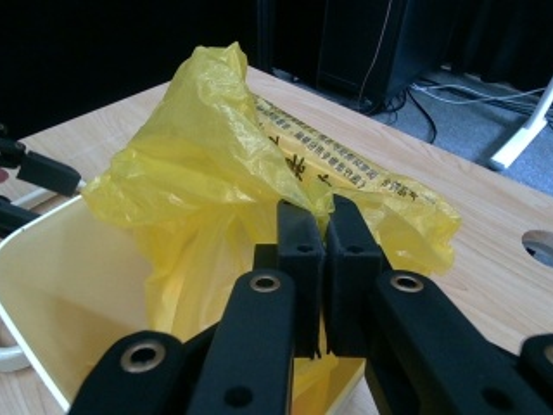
Of the spot at pixel [249, 317] and the spot at pixel [303, 73], the camera is farther from the spot at pixel [303, 73].
The real-world distance between the spot at pixel [68, 280] and the spot at pixel [303, 73] is approximately 1.7 meters.
Measured in 3D, the distance from the spot at pixel [66, 344] to the spot at pixel [425, 116] is 1.8 meters.
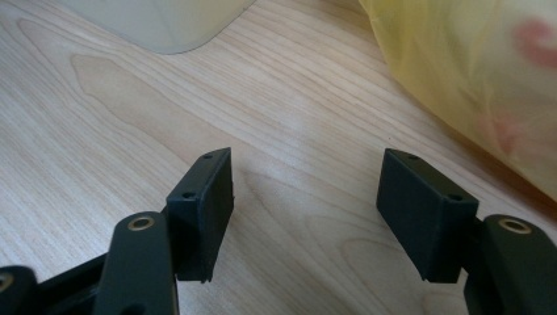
The real-world distance between the spot at pixel [103, 232] and the spot at pixel [351, 184] is approximately 0.1 meters.
Measured in 3D, the distance from the spot at pixel [222, 176] to the spot at pixel [199, 41] is 0.1 meters.
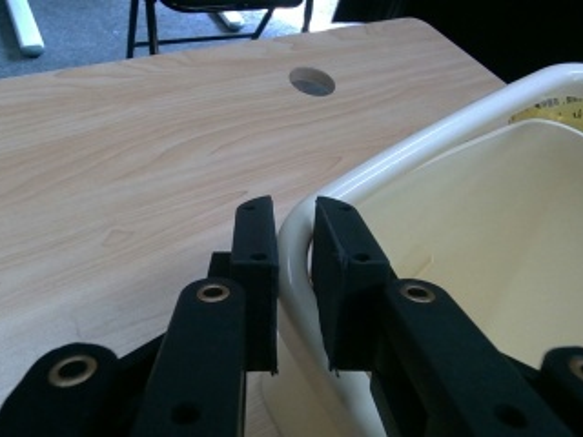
The real-world distance between the spot at pixel [22, 213] and the spot at pixel [173, 184] is approximately 0.1 meters.
Measured in 3D, the distance from the spot at pixel [470, 40] to the spot at pixel [290, 50] is 1.1 meters.
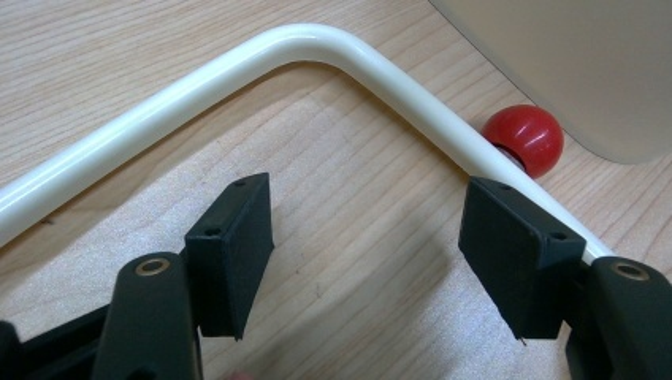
Measured in 3D, the distance from the spot at pixel [485, 30] to the spot at pixel [531, 288] is 0.1 meters.
